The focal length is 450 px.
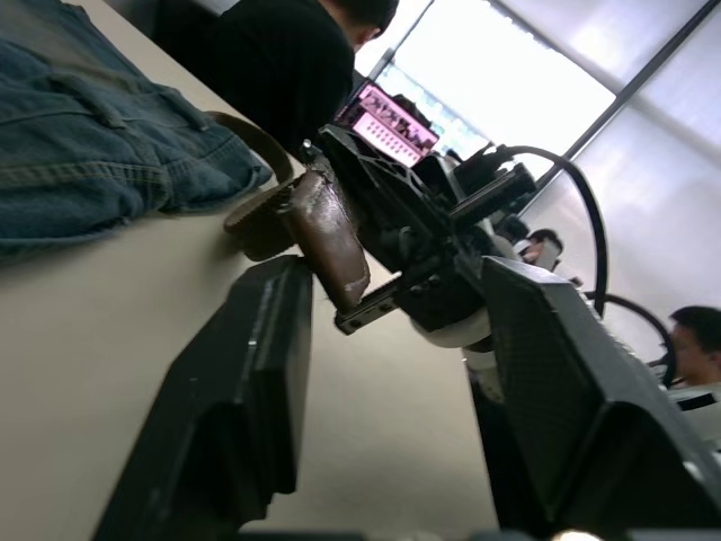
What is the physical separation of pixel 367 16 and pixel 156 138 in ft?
2.762

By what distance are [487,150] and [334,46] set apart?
2.620 feet

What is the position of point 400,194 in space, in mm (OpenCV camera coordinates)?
(19, -35, 205)

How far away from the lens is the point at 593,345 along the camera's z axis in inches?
2.46

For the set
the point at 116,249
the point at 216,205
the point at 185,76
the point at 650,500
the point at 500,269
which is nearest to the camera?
the point at 650,500

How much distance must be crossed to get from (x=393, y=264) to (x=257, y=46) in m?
0.828

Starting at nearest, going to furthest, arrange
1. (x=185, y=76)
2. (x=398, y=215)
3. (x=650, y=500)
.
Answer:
(x=650, y=500) < (x=398, y=215) < (x=185, y=76)

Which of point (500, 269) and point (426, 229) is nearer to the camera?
point (500, 269)

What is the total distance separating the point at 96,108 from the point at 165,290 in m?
0.148

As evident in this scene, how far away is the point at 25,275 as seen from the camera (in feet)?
0.681

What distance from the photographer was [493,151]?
9.51 inches

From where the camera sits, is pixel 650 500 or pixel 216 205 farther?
pixel 216 205

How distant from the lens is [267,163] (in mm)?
594

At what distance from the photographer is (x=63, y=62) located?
38.6cm

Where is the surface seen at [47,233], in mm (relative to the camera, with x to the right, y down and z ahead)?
(-158, -18, 221)

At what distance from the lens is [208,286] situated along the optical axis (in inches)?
11.55

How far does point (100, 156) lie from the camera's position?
277mm

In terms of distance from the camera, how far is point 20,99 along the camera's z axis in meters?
0.269

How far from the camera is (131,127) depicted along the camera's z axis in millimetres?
332

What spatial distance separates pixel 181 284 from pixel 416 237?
156 mm

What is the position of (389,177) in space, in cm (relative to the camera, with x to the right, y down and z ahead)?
(1.4, -4.2, 20.3)

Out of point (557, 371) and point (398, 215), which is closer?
point (557, 371)

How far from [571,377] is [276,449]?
4.3 centimetres
